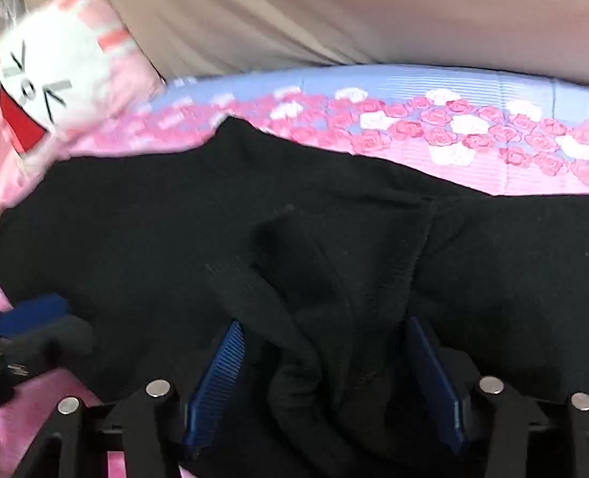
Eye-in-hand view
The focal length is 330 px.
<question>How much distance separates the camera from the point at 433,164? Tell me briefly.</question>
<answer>Roughly 26.2 cm from the viewpoint.</answer>
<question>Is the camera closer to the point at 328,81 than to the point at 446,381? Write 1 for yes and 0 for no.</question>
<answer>0</answer>
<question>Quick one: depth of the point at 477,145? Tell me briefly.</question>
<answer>26.7 cm from the camera.</answer>
